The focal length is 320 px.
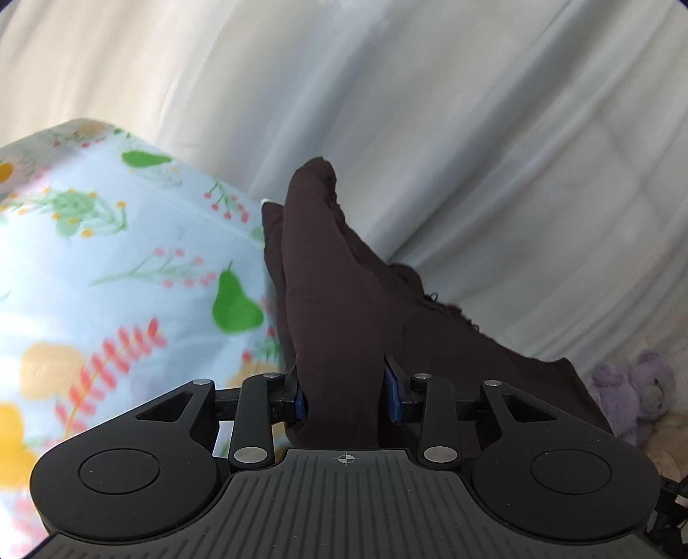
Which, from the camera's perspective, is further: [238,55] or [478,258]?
[478,258]

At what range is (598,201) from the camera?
0.51 m

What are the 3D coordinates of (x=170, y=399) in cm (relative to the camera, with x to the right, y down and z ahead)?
(-5.4, 3.5, 7.9)

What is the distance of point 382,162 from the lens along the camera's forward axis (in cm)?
51.7

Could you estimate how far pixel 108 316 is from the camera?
22.9cm

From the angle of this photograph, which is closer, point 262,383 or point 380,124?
point 262,383

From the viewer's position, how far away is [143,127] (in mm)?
428

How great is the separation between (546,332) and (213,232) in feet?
2.60

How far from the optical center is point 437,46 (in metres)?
0.39

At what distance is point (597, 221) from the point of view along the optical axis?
1.747 ft

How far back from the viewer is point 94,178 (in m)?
0.32

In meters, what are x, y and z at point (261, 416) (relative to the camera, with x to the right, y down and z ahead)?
(-0.023, 0.035, 0.076)

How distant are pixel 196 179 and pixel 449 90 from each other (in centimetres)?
44.7

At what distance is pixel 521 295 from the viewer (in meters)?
0.66

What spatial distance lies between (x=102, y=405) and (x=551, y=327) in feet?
2.91

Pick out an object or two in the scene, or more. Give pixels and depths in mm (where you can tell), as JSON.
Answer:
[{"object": "pale curtain", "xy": [430, 129], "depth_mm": 478}, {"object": "purple plush toy", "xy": [632, 396]}, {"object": "dark brown garment", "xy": [344, 310]}, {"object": "light blue floral sheet", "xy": [108, 267], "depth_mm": 261}]

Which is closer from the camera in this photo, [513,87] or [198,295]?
[198,295]

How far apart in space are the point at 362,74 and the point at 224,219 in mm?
312
